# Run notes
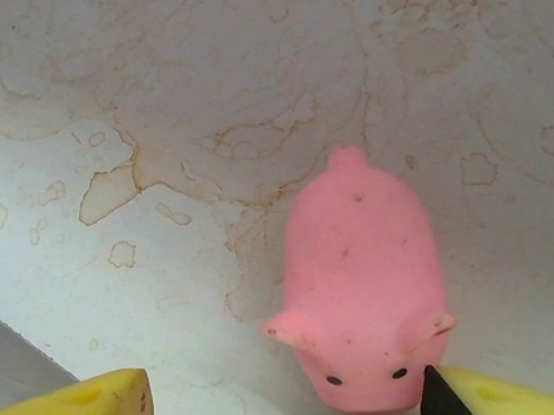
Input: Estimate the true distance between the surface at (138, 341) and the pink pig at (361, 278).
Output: 6.1 cm
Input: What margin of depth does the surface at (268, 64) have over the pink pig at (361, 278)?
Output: 4.4 cm
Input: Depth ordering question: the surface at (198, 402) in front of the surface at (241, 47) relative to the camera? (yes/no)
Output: yes
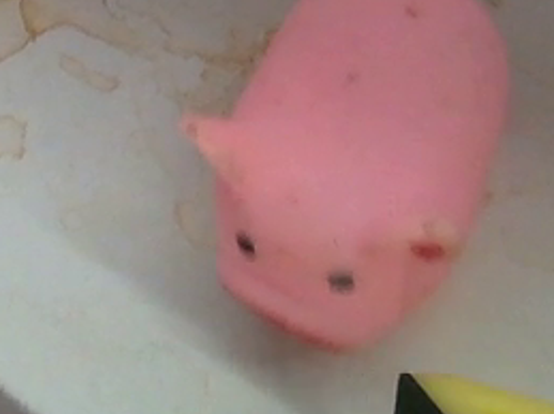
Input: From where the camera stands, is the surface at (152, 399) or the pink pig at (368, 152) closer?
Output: the pink pig at (368, 152)
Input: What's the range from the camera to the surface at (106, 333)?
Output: 12.1 cm
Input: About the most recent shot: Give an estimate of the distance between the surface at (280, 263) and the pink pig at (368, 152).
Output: 1.6 cm
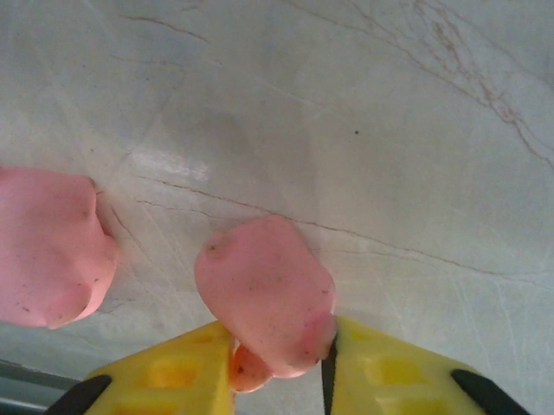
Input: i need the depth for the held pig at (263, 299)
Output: 7.8 cm
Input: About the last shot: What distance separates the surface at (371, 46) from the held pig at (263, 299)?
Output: 6.0 cm
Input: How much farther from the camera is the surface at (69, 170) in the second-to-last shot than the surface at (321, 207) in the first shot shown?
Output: 2.6 cm
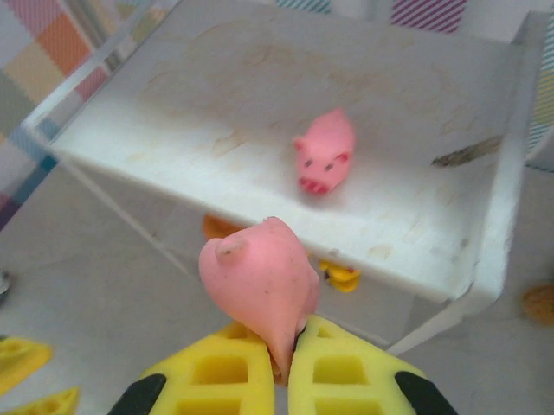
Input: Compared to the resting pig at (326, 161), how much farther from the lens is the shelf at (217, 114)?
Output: 6.0 cm
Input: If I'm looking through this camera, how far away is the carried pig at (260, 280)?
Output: 7.6 cm
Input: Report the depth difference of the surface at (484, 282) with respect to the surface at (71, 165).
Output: -11.9 cm
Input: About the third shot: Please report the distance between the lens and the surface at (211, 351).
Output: 7.2 cm
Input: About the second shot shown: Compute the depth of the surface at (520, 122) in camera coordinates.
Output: 11.6 cm
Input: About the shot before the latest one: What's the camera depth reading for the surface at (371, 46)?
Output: 7.2 cm
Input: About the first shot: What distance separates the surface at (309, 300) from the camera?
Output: 9.4 cm
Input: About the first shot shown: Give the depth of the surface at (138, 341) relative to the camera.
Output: 12.4 cm
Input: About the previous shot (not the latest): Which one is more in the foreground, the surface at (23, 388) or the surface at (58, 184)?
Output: the surface at (58, 184)
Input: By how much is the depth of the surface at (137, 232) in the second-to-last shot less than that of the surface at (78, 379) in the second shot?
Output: 2.2 cm
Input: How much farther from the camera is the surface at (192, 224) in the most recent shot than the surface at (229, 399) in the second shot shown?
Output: 28.3 cm
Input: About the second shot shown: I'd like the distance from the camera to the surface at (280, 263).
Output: 9.5 cm
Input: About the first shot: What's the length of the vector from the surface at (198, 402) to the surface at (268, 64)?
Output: 8.8 cm
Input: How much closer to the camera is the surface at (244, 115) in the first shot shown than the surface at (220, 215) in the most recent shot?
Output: 7.1 cm
